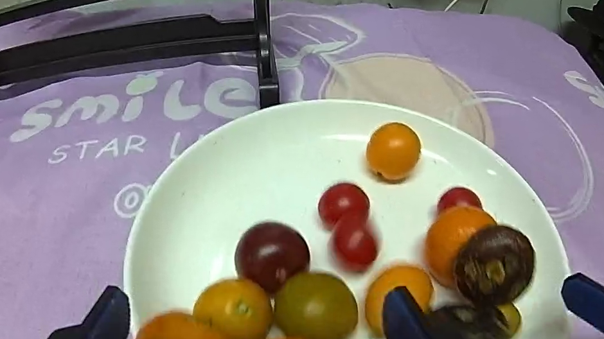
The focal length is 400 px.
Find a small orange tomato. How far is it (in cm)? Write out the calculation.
Location: (391, 153)
Opposite edges: (377, 175), (408, 126)
Size in the image = sqrt((408 - 377)**2 + (175 - 126)**2) = 58 px
Physical size ~ 3.9 cm
Distance = focal length * physical size / size in the image = 400 * 3.9 / 58 = 26.9 cm
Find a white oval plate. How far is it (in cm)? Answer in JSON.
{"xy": [263, 167], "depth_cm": 26.9}
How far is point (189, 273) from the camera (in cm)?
21.7
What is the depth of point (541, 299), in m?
0.17
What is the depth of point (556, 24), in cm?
90.0
